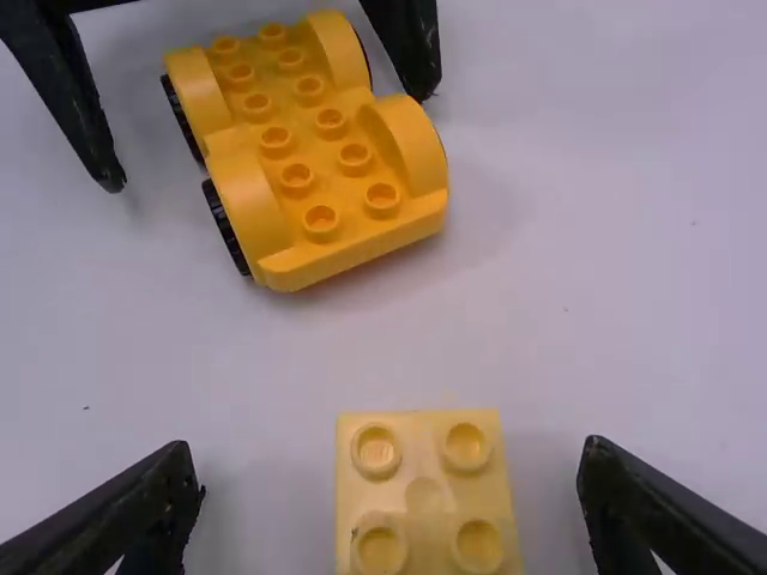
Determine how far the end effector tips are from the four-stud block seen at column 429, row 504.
about 0.014 metres
